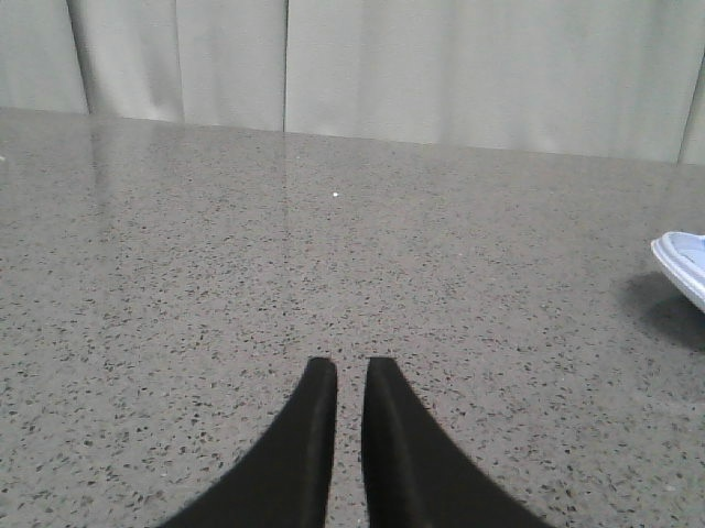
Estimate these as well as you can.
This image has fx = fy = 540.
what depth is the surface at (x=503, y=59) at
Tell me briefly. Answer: I'd say 58.7 centimetres.
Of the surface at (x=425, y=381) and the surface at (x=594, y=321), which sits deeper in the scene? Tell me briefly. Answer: The surface at (x=594, y=321) is more distant.
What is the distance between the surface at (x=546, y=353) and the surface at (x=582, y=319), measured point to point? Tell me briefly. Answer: They're about 4.3 centimetres apart.
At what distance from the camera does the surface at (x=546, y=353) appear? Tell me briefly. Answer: I'd estimate 26.8 centimetres.
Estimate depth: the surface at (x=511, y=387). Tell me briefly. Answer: The camera is 24.3 centimetres from the surface at (x=511, y=387).
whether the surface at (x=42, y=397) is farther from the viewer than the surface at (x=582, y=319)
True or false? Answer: False.
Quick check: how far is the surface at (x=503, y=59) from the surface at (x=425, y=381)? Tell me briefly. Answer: My estimate is 44.9 centimetres.
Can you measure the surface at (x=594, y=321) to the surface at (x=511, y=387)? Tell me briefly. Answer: Around 8.2 centimetres.
